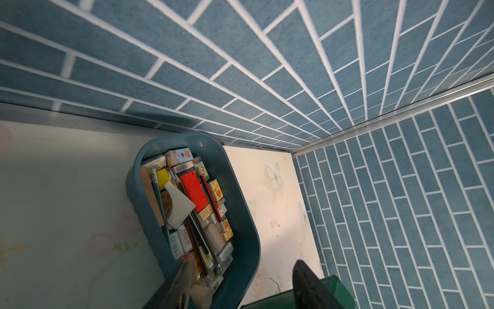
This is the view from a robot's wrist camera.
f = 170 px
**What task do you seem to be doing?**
I seem to be reaching toward the tub of small items, perhaps to pick something out of it or move it.

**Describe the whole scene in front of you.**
A blue-grey tub full of small packets, boxes and other mixed items sits on a pale surface with faint patterns on it. Walls of blue-grey brick-shaped tiles with white grout meet in a corner behind it. Part of something green shows at the bottom edge, near the dark gripper fingers.

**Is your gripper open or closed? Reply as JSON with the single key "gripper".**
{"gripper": "open"}

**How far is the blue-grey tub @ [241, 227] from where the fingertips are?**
25.5 centimeters

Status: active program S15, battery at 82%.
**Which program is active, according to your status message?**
The active program is S15.

